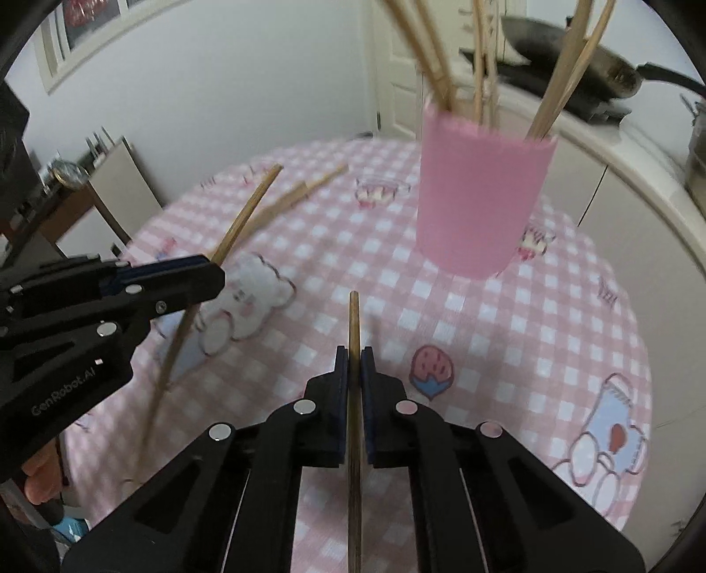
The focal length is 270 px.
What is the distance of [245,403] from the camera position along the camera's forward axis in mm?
147

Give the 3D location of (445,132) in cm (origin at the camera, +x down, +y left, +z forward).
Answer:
(-7.5, -4.5, 11.1)

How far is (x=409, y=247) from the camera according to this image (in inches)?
7.96

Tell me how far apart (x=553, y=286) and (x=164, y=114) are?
1589 mm

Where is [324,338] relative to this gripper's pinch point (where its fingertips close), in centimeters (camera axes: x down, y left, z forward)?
(-0.5, 1.8, 3.8)

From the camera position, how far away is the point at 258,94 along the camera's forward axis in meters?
1.109

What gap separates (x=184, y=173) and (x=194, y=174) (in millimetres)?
65

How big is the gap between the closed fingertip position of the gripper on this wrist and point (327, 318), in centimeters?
5.1

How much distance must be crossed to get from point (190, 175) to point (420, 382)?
161.4 centimetres

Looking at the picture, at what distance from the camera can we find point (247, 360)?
6.41 inches

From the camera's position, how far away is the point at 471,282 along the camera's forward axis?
0.179 m

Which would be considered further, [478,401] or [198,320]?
[198,320]

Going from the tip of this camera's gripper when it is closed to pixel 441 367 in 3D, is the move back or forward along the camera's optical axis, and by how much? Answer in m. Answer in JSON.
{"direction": "forward", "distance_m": 0.019}

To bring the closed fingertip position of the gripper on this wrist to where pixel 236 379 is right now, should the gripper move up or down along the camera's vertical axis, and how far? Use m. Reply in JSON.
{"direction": "down", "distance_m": 0.022}

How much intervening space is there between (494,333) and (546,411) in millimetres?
62

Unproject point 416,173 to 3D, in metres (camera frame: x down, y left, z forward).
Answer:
(-0.118, -0.067, 0.259)

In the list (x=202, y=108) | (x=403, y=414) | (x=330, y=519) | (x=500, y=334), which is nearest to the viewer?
(x=403, y=414)

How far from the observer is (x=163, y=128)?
3.192 ft

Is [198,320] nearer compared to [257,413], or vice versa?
[257,413]

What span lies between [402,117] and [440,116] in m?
1.423

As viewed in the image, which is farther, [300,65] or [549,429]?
[300,65]

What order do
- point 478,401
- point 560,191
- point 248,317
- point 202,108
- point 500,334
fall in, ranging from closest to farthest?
point 478,401
point 500,334
point 248,317
point 560,191
point 202,108

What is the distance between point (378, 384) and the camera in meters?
0.094

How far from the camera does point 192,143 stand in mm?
1128

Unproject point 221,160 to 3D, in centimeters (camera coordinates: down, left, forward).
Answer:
(-71.4, 73.3, 128.9)

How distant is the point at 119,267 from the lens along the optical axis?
3.60 inches

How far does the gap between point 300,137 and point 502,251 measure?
62.01 inches
